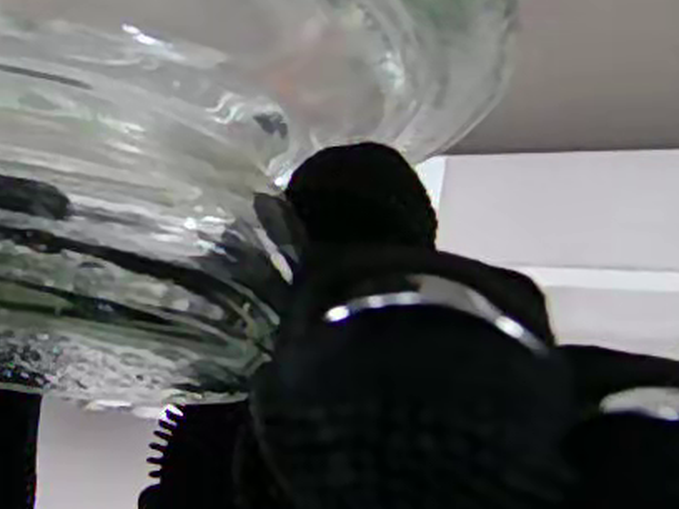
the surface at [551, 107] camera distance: 416 mm
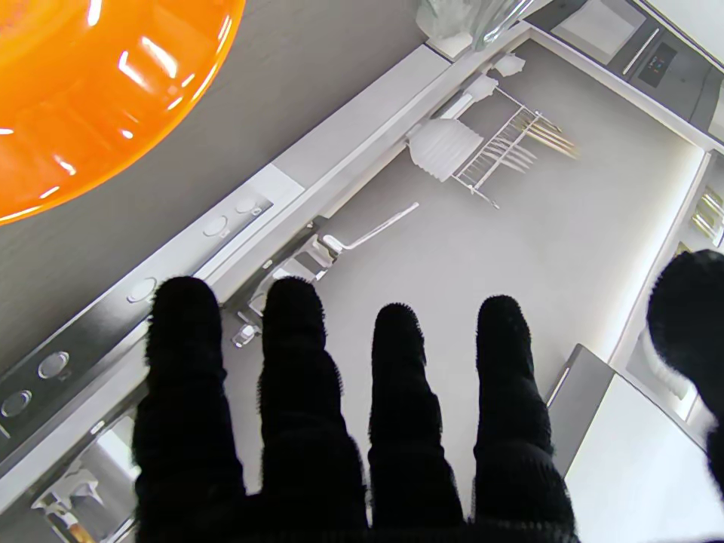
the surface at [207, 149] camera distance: 387 mm
